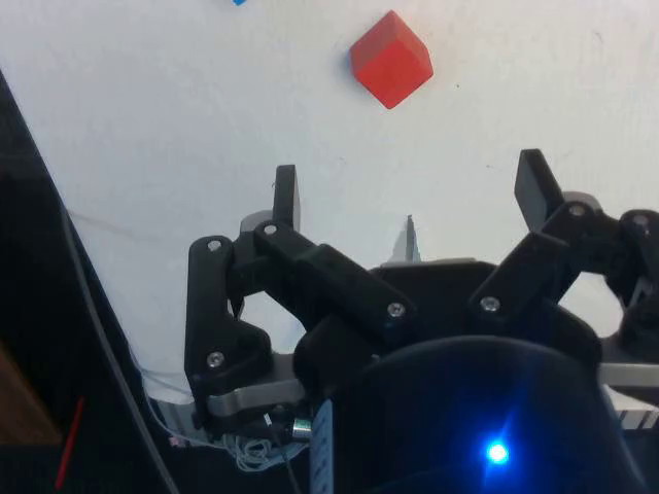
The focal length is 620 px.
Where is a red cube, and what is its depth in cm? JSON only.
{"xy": [389, 59], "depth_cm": 51.4}
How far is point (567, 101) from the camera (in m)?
0.602
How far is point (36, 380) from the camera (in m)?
1.924
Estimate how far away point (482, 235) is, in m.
0.726
